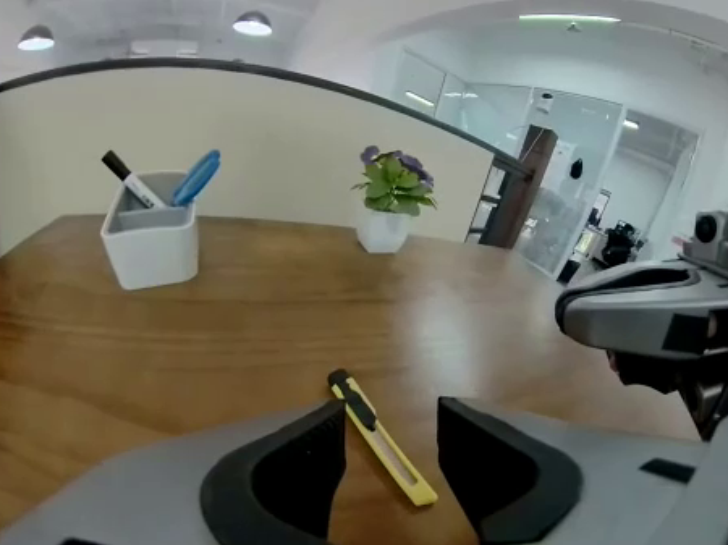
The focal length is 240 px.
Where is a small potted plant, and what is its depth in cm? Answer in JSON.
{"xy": [398, 188], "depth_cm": 30.0}
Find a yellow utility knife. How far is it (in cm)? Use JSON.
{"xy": [413, 484], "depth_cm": 11.1}
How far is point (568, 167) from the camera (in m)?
2.534
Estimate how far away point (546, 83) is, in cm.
239.4
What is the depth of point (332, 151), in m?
0.518
